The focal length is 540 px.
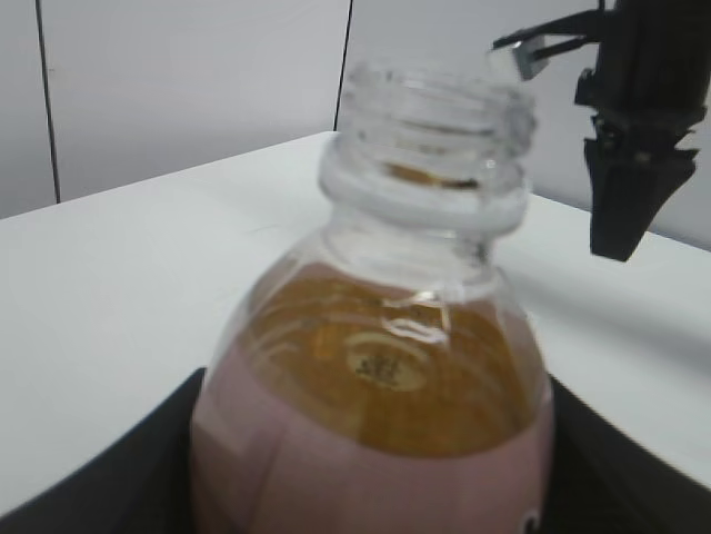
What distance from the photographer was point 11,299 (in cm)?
35.5

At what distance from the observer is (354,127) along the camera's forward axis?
2.666ft

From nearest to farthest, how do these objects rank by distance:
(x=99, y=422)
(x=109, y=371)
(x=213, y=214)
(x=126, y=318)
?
(x=99, y=422) < (x=109, y=371) < (x=126, y=318) < (x=213, y=214)

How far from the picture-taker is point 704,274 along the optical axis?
556 mm

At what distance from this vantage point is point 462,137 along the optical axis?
728 mm

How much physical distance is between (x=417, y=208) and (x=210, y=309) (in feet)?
0.90

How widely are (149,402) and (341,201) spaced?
0.33 meters

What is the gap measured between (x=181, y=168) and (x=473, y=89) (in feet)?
1.26

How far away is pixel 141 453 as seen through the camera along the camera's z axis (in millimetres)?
84

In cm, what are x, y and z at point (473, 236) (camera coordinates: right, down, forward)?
(12.1, -1.2, 55.6)

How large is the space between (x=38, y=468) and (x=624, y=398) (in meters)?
0.34

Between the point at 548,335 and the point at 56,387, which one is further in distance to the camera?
the point at 548,335

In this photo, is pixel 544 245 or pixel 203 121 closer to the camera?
pixel 544 245

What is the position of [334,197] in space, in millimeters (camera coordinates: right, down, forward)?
(-22, -56, 594)

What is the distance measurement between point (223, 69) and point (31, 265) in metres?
0.36

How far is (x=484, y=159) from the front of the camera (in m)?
0.74

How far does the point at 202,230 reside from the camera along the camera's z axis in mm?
479

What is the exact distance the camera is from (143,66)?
1.912ft

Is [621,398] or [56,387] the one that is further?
[621,398]

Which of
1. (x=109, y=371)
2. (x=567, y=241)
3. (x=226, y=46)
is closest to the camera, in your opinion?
(x=109, y=371)

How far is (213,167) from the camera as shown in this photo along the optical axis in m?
0.61

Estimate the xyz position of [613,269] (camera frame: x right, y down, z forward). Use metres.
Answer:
(0.251, 0.020, 0.535)

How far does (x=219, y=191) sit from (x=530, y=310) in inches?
12.65
